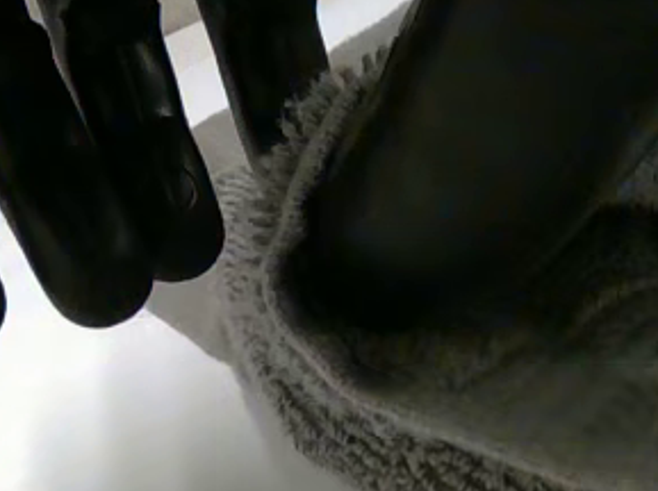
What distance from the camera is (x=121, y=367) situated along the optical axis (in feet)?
0.879

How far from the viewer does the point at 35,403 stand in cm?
26.9

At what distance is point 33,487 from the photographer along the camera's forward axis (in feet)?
0.759

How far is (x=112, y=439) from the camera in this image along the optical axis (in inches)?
9.36

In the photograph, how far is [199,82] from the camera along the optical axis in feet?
1.901
